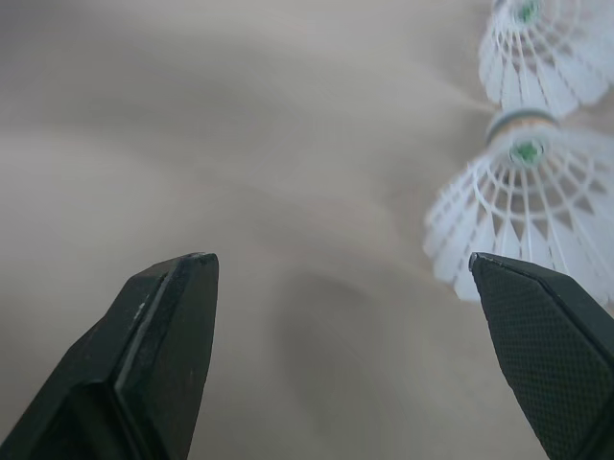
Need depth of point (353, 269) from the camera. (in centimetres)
12.6 centimetres
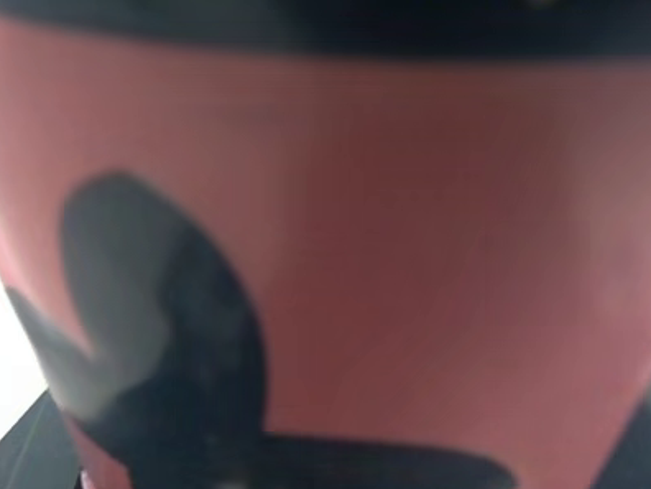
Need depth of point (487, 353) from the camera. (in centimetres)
4.4 centimetres
